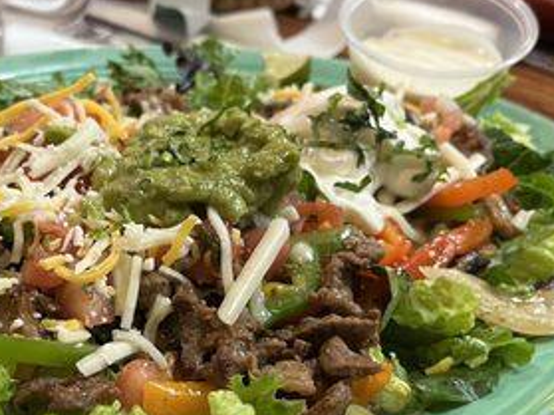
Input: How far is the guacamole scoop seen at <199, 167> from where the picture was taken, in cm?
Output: 36.5
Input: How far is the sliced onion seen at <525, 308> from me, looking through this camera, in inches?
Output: 14.3
